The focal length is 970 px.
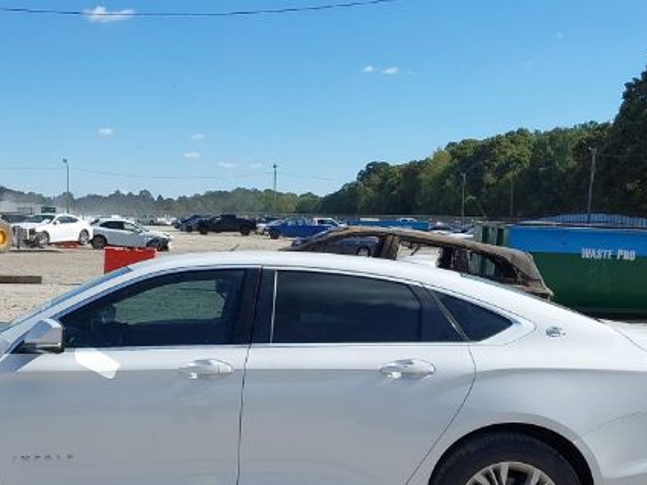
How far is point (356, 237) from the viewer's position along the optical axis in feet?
39.0

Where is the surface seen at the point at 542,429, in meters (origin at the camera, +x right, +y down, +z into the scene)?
(1.04, 0.90, 4.73)

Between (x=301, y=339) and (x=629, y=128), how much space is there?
82.4m

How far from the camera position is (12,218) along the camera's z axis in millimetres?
54945

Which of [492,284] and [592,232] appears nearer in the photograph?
[492,284]

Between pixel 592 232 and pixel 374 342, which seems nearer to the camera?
pixel 374 342

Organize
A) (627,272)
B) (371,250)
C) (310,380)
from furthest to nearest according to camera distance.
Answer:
(627,272), (371,250), (310,380)

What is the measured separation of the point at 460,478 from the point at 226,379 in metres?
1.20

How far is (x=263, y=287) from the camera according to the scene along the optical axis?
485 cm

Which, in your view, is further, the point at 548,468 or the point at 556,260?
the point at 556,260

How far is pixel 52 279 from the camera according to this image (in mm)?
23978

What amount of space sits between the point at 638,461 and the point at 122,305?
260 cm

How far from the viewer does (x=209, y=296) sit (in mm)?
4826

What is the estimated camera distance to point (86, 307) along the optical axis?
185 inches

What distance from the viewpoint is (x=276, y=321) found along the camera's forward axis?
15.6ft

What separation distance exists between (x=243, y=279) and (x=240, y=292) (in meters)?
0.07

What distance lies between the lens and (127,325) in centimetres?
473

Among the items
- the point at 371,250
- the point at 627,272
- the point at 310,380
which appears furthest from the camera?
the point at 627,272

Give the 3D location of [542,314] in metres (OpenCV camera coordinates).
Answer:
(1.09, 0.37, 4.99)

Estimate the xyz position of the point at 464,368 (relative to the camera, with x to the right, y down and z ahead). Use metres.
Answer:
(0.66, 0.60, 4.67)

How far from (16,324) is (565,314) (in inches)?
110

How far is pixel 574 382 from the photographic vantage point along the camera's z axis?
4740 mm

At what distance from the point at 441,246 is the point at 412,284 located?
6292 mm
